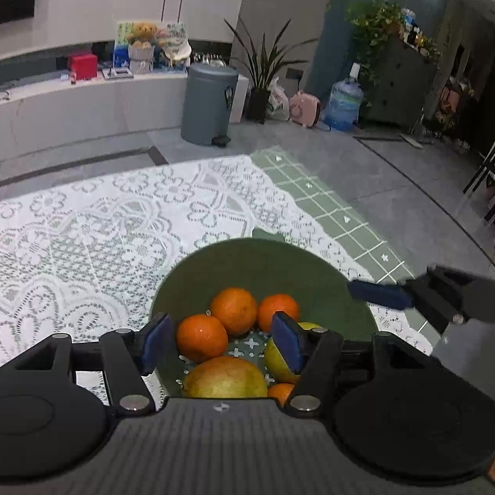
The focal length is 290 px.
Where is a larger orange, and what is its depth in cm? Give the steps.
Pixel: (272, 304)
Edges: (257, 318), (296, 303)
Apparent size = √((296 - 257)² + (318 - 303)²) = 42 px
Actual size ≈ 4.2 cm
Distance = focal length × actual size / apparent size = 290 × 4.2 / 42 = 29.0 cm
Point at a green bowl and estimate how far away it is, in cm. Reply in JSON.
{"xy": [257, 265], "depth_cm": 28.8}
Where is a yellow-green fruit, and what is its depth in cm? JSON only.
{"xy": [224, 376], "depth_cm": 20.3}
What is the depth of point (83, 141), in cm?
130.2
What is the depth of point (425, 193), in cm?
163.6
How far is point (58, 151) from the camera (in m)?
1.22
